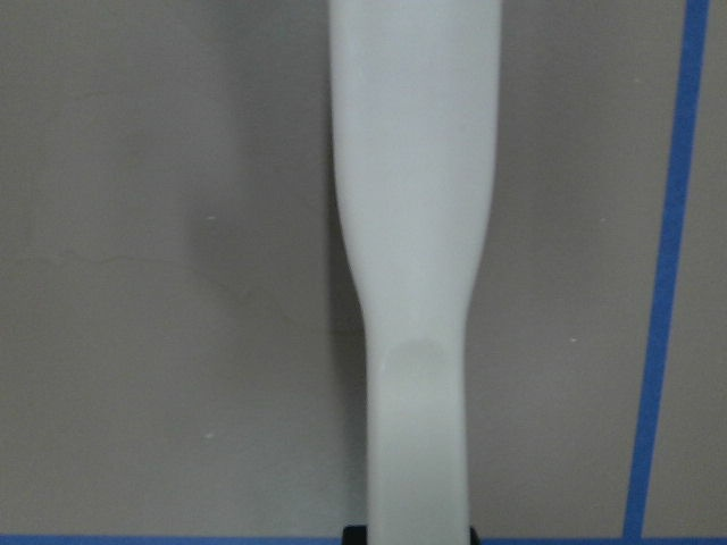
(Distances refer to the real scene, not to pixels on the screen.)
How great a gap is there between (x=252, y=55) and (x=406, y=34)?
0.120 meters

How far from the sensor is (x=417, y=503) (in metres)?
0.121

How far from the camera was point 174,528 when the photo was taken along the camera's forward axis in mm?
253

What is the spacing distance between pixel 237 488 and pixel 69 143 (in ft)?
0.563

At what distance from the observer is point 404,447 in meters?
0.121

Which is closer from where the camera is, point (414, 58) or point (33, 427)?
point (414, 58)

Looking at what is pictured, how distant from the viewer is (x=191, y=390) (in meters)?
0.240

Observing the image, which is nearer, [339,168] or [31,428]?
[339,168]

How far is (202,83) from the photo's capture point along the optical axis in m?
0.215

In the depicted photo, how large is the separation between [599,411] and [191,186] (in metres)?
0.211

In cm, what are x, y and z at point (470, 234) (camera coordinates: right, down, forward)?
(2.4, -0.8, 11.9)

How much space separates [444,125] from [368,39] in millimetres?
25

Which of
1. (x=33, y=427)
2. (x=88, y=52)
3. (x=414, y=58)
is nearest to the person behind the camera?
(x=414, y=58)

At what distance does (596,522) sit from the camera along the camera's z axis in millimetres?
257

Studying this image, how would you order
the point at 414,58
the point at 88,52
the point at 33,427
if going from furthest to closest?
the point at 33,427, the point at 88,52, the point at 414,58

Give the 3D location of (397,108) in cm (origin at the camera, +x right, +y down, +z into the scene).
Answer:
(0.7, -3.5, 11.4)

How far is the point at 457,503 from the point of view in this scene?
12.2 centimetres

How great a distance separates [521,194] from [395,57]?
5.07 inches

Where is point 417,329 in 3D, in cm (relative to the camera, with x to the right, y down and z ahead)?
(1.2, 1.3, 11.9)

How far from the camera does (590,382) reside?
24.3 cm

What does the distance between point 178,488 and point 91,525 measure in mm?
48

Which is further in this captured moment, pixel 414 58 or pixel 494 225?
pixel 494 225

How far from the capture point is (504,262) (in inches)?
9.13
